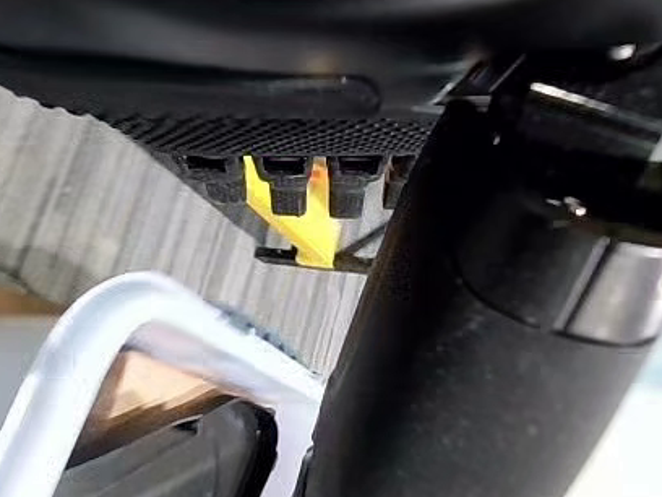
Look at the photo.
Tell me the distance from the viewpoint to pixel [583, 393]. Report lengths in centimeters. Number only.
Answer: 5.6
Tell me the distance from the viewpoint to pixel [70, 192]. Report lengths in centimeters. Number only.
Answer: 73.7
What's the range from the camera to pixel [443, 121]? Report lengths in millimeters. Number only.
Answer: 60
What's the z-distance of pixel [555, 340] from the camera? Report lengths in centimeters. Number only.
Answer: 5.4
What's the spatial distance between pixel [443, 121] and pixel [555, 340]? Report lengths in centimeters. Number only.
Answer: 2.8
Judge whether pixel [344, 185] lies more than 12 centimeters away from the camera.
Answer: yep
